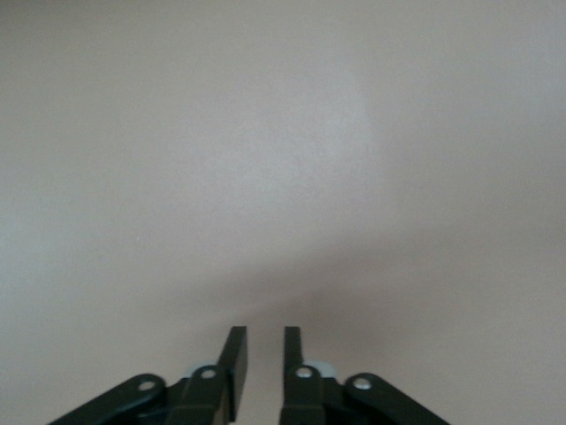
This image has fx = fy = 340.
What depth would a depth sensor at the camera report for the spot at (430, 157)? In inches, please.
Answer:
About 13.0 inches
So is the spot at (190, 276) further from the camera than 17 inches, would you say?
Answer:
Nope
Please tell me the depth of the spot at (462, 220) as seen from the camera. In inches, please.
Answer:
About 13.0 inches
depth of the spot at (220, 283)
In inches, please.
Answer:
About 13.2 inches
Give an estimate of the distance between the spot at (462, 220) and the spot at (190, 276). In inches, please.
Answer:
About 10.6 inches
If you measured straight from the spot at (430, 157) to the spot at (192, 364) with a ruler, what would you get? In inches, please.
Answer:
About 12.1 inches
